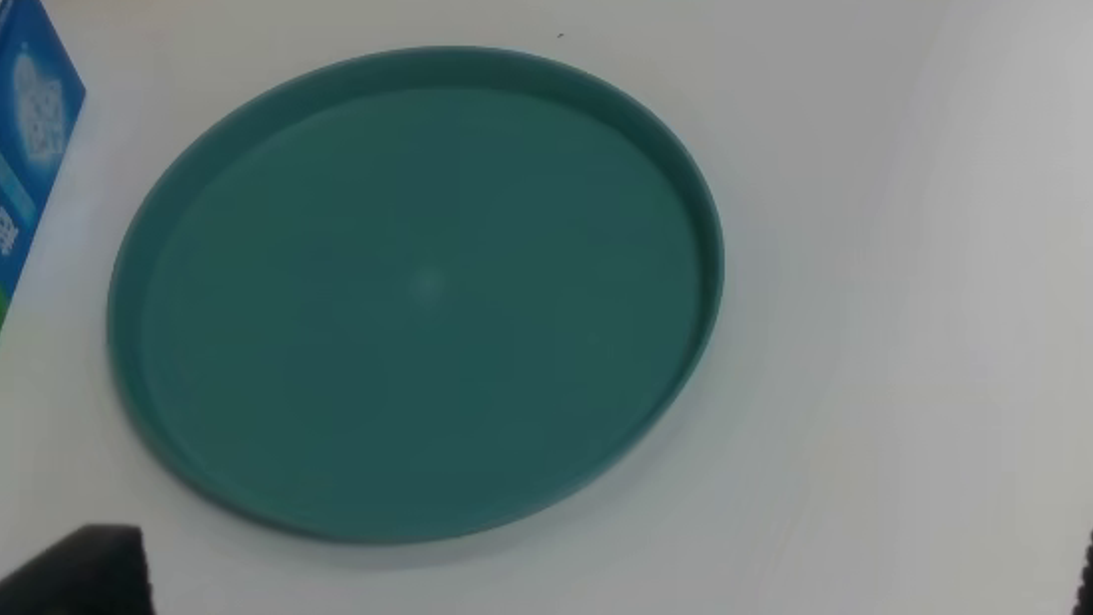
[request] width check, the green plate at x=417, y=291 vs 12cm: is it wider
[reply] yes
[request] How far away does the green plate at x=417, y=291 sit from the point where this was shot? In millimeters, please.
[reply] 457
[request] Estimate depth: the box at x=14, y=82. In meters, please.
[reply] 0.473
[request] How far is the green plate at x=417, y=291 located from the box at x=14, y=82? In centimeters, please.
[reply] 17.9
